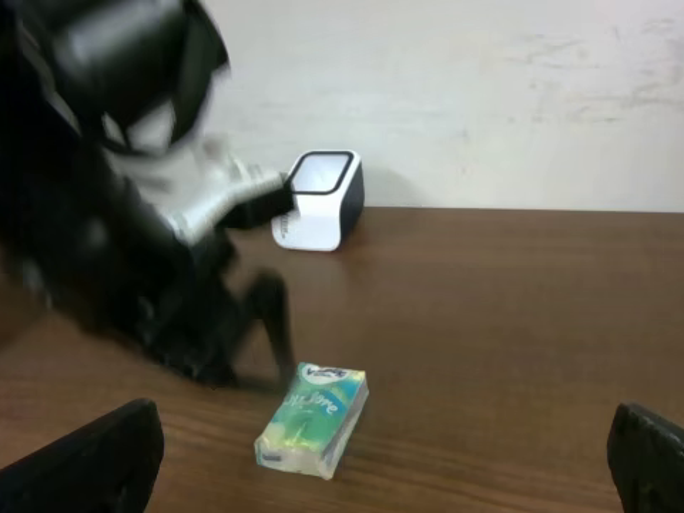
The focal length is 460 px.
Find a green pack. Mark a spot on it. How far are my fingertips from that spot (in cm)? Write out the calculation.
Where the fingertips would meet: pixel (382, 424), depth ≈ 9.5 cm
Green pack: pixel (299, 443), depth ≈ 27.6 cm
Forward = object depth - fingertip depth = 27.6 - 9.5 = 18.1 cm
Right of the fingertips ≈ -5.0 cm
Down from the fingertips ≈ 7.8 cm
Total distance = √(forward² + right² + down²) = √(18.1² + (-5.0)² + 7.8²) = 20.3 cm
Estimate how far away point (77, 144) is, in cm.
18.6
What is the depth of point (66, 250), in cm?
19.1
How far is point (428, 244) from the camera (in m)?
0.55
